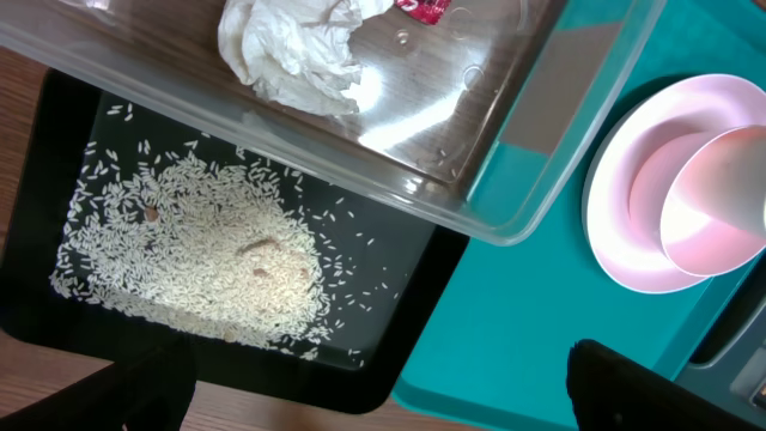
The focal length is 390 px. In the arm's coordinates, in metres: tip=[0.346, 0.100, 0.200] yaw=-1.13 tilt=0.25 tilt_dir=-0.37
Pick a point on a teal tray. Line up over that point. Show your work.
Teal tray: at (533, 299)
Where the gripper would land: (333, 185)
Error right in the image ≈ 0.176 m
Error up in the image ≈ -0.111 m
Image right, in the arm's axes = (cos(yaw), sin(yaw)) = (cos(-1.13), sin(-1.13)) = (0.427, -0.904)
Image up, in the arm's axes = (-sin(yaw), cos(yaw)) = (0.904, 0.427)
Move = error right × image right + error up × image up = 0.176 × (0.427, -0.904) + (-0.111) × (0.904, 0.427) = (-0.025, -0.207) m
Goal = tip + move = (0.346, 0.100) + (-0.025, -0.207) = (0.321, -0.107) m
Distance to move = √((-0.025)² + (-0.207)²) = 0.209 m
Lined up to begin with (within 0.02 m)? 0.209 ≥ 0.02, so no
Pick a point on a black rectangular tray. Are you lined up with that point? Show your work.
Black rectangular tray: at (54, 322)
Where the gripper would land: (333, 185)
Error right in the image ≈ -0.202 m
Error up in the image ≈ -0.093 m
Image right, in the arm's axes = (cos(yaw), sin(yaw)) = (cos(-1.13), sin(-1.13)) = (0.427, -0.904)
Image up, in the arm's axes = (-sin(yaw), cos(yaw)) = (0.904, 0.427)
Move = error right × image right + error up × image up = -0.202 × (0.427, -0.904) + (-0.093) × (0.904, 0.427) = (-0.170, 0.143) m
Goal = tip + move = (0.346, 0.100) + (-0.170, 0.143) = (0.176, 0.243) m
Distance to move = √((-0.170)² + 0.143²) = 0.222 m
Lined up (within 0.02 m)? 0.222 ≥ 0.02, so no
